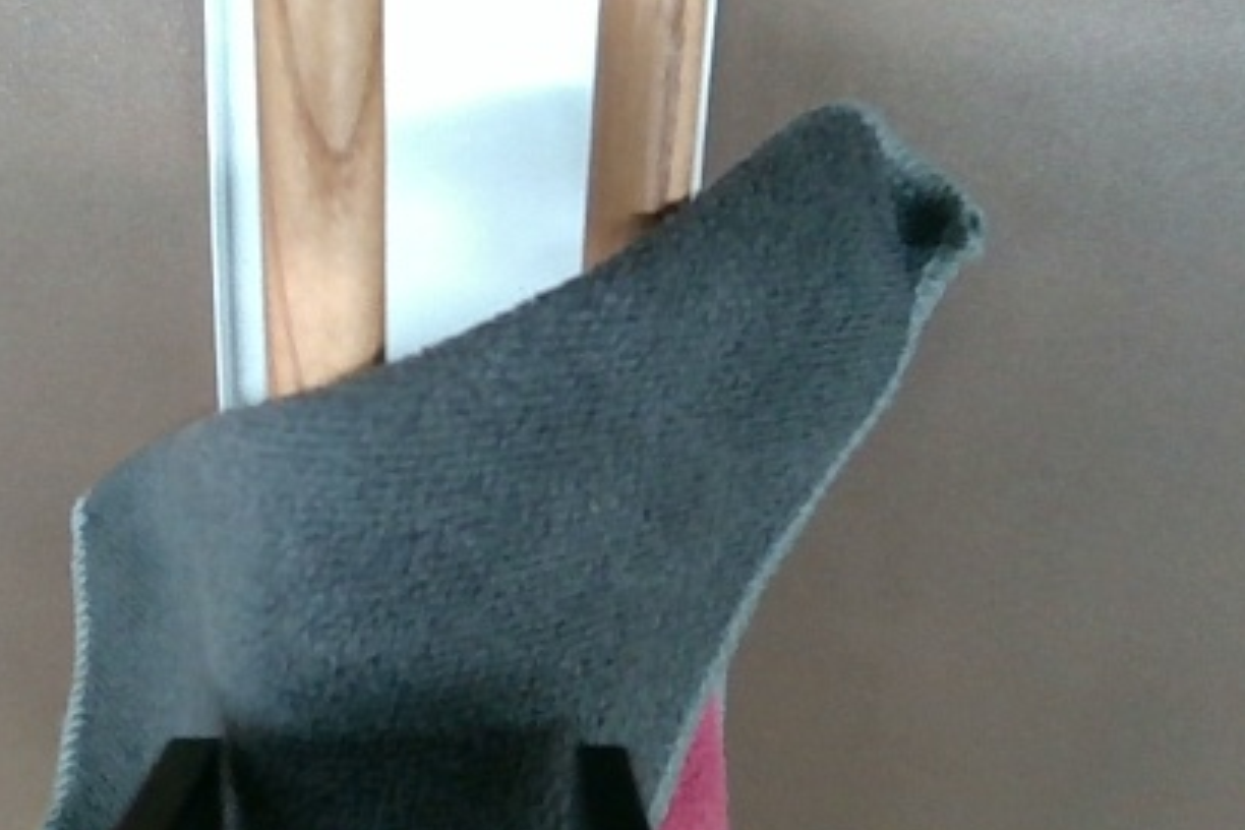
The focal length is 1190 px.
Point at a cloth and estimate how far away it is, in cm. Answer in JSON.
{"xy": [453, 566], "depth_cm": 14.6}
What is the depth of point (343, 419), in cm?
14.0
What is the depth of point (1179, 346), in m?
0.28
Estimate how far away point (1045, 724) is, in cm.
30.9
